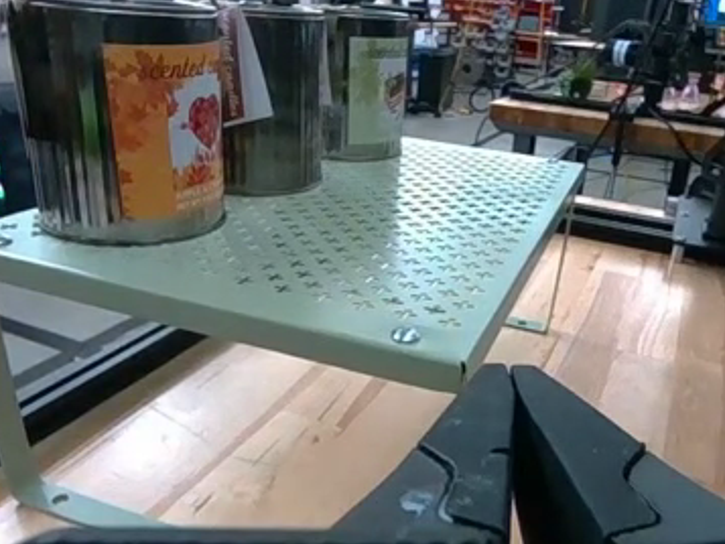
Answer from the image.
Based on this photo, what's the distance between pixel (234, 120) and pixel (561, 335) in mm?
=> approx. 309 mm
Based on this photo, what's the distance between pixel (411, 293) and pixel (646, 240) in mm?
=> approx. 555 mm
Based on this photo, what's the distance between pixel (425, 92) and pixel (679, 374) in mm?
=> approx. 3674 mm
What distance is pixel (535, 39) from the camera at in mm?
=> approx. 3723 mm
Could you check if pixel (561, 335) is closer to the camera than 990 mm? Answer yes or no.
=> yes
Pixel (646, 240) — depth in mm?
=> approx. 706 mm
